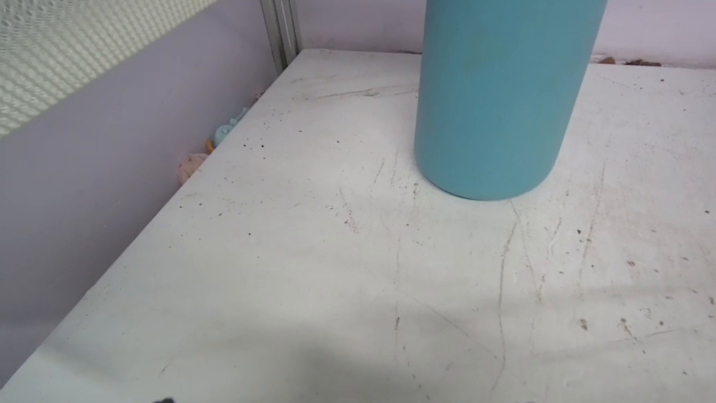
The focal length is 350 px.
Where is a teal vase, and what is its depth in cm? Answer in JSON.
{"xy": [504, 57], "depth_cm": 17.4}
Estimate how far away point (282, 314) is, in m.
0.208
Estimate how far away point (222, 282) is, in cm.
22.8
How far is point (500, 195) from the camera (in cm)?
23.7
